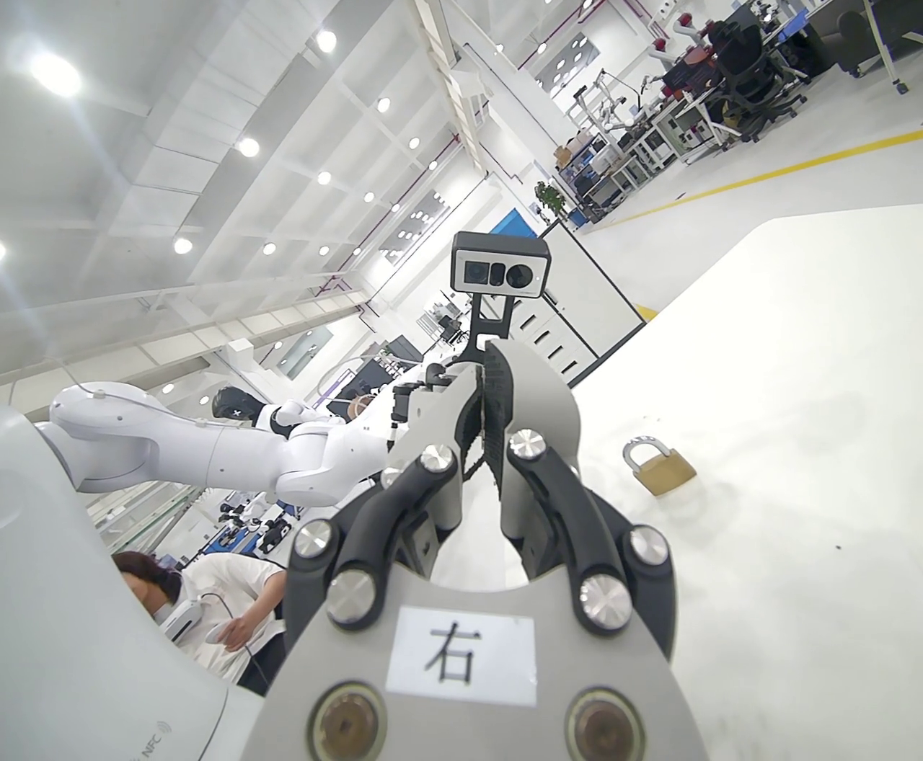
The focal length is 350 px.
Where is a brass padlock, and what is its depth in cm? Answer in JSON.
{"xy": [659, 465], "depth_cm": 30.7}
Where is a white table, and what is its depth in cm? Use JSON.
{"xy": [793, 346], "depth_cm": 31.3}
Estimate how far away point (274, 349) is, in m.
5.86
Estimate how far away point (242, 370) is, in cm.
473.5
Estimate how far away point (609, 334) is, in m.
2.59
